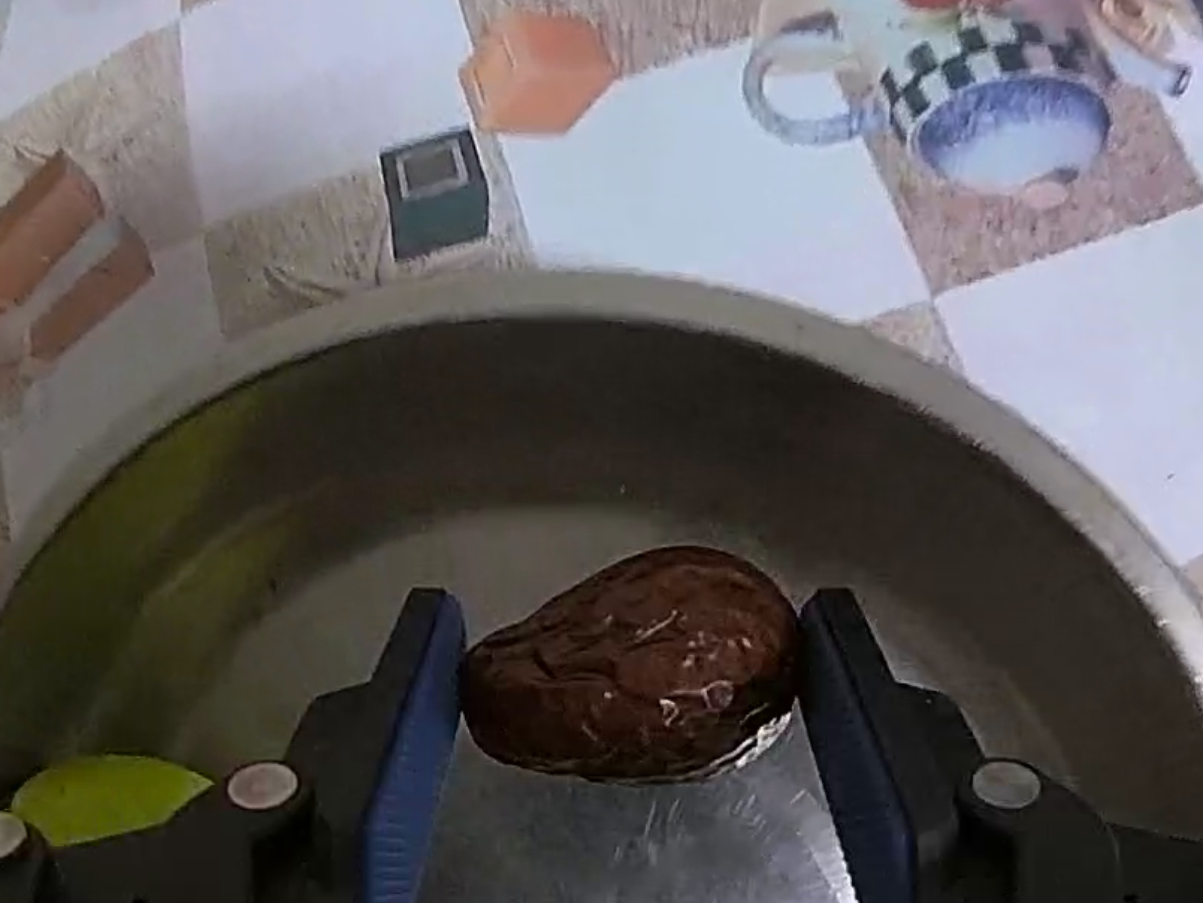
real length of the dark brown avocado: 0.04 m
